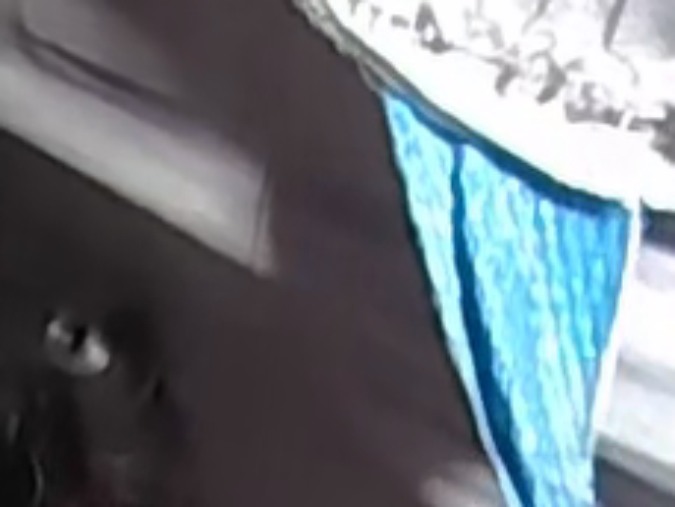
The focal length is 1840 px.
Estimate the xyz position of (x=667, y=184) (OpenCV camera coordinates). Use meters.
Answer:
(0.088, -0.019, 0.511)

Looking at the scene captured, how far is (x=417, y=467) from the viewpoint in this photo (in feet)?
1.990

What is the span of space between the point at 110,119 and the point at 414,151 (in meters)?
0.132

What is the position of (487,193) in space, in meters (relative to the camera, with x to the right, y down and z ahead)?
(0.041, -0.017, 0.519)

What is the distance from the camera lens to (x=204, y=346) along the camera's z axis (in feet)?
2.195

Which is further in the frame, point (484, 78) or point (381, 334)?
point (381, 334)

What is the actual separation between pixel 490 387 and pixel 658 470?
6.8 cm

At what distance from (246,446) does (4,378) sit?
0.711ft

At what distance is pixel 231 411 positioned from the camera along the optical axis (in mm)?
667

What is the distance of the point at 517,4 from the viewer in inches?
19.99

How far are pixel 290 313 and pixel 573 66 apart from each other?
13.2 centimetres

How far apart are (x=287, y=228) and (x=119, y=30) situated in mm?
83

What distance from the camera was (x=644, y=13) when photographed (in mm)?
498

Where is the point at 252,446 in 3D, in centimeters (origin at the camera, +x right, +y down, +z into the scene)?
(-3.1, 7.0, 66.8)

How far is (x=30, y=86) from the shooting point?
23.96 inches

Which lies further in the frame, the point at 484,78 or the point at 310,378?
the point at 310,378

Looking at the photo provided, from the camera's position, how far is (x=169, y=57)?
1.901ft

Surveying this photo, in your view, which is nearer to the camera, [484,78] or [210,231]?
[484,78]

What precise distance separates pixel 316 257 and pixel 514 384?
93 mm

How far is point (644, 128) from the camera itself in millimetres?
508

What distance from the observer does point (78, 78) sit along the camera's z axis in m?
0.599
